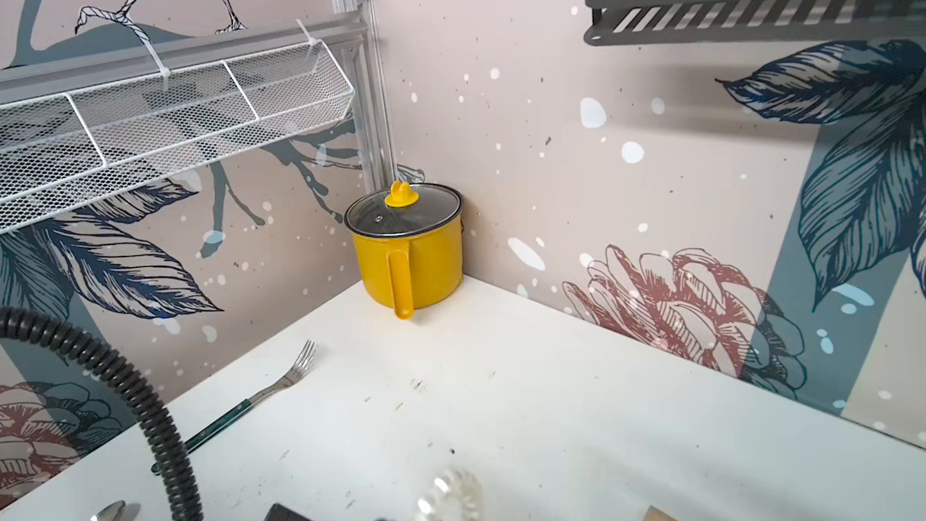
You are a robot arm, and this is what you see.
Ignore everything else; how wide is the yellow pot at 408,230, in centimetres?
14.9 cm.

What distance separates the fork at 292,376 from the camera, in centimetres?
57.6 cm.

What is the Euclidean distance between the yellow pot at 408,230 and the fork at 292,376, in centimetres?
22.9 cm.

